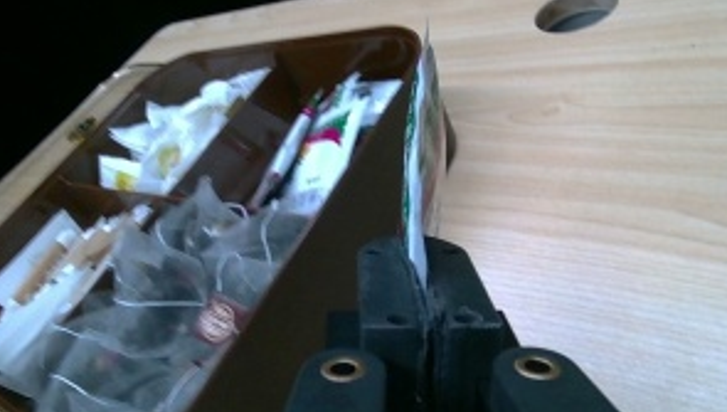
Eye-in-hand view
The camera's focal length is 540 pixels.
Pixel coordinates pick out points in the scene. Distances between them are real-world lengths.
The Euclidean distance from the spot at (232, 149) to the spot at (526, 220) measures 18.2 centimetres.
The camera depth at the spot at (232, 149) is 33.3 centimetres.
Seen from the camera, the spot at (659, 82) lies at a depth of 27.6 centimetres.
The camera's distance to the spot at (252, 94) comes out to 34.4 centimetres.
